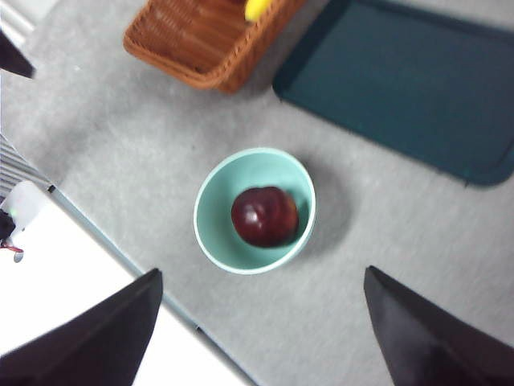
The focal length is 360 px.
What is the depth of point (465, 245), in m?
0.307
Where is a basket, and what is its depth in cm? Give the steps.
Pixel: (202, 42)
Endpoints: (124, 46), (268, 46)
Apparent size = 268 - 124 = 144 px
Real size: about 18.8 cm
Depth = focal length * real size / apparent size = 360 * 18.8 / 144 = 47.0 cm
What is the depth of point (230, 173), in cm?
37.2
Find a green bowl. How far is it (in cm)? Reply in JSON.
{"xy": [261, 166], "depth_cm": 36.9}
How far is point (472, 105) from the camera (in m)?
0.342
